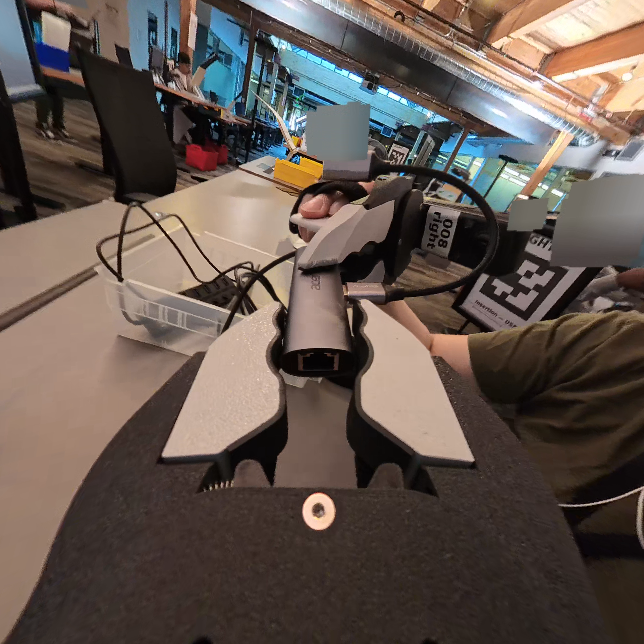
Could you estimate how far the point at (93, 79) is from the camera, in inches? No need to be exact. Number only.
36
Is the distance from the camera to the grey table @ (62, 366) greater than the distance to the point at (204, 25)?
no
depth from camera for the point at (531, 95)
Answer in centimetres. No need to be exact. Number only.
453
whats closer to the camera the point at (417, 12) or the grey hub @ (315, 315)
grey hub @ (315, 315)
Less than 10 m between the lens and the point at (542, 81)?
yes
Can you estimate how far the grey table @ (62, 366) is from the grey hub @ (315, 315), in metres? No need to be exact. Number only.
0.35
